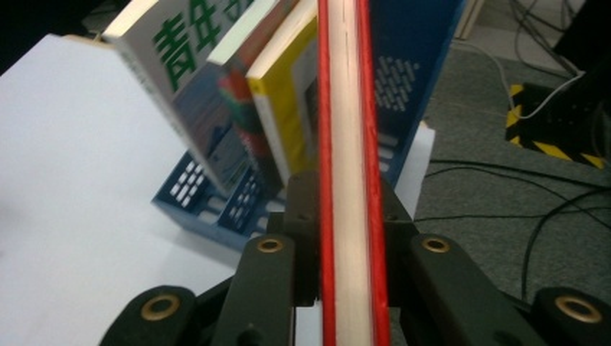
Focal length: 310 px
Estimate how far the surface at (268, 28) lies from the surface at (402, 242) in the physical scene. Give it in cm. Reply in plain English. The actual distance between the surface at (402, 242) and the surface at (268, 28) is close to 24 cm.
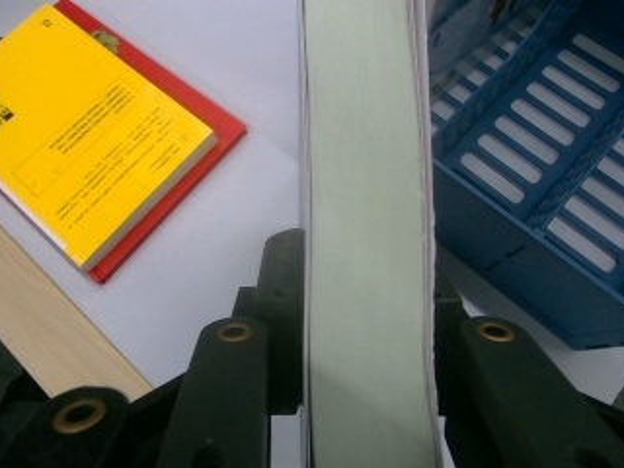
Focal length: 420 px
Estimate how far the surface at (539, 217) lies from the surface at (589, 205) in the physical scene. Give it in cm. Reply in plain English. The actual distance between the surface at (589, 205) and the surface at (539, 217) is close to 9 cm.
